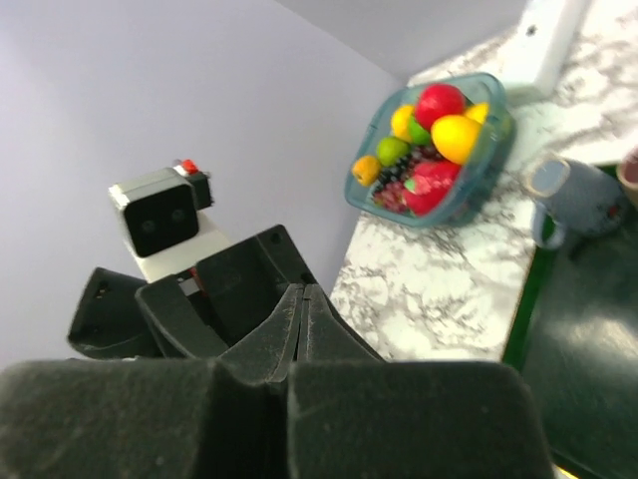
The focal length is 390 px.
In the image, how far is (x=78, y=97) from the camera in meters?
0.716

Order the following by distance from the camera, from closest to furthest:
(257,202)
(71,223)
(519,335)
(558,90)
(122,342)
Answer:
(122,342) < (519,335) < (558,90) < (71,223) < (257,202)

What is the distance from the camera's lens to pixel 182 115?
2.587ft

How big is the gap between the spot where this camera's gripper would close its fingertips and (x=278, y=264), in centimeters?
8.7

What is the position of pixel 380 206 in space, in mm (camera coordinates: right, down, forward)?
(112, -68, 746)

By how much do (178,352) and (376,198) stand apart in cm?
63.5

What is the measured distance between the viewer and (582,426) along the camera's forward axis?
37.1 cm

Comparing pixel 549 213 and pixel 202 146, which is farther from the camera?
pixel 202 146

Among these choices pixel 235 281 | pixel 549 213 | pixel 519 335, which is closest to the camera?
pixel 235 281

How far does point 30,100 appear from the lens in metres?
0.688

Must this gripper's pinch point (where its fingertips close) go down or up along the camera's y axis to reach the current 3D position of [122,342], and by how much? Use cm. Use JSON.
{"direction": "down", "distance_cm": 5.0}

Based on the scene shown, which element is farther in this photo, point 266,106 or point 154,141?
point 266,106

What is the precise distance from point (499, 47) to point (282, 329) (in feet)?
2.530

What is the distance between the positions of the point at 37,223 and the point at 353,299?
2.018ft

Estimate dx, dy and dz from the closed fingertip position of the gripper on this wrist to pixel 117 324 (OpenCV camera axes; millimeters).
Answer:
(-133, 37, 115)

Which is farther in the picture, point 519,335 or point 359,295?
point 359,295

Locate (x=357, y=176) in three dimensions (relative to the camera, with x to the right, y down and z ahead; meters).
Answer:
(0.074, -0.137, 0.819)

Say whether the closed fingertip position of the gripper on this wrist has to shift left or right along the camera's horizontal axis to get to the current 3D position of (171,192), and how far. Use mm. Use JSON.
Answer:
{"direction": "left", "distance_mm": 79}

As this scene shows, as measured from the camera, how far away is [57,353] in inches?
28.71

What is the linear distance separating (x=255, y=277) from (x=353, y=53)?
84.6cm

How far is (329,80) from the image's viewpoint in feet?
2.984

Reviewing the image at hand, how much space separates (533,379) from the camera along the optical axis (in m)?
0.429

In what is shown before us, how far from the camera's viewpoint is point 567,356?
406 millimetres

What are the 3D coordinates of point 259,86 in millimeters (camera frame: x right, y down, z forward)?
(-135, -337, 847)

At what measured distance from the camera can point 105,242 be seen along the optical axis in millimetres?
749

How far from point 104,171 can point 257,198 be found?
30.2cm

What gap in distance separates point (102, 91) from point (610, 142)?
81.9 cm
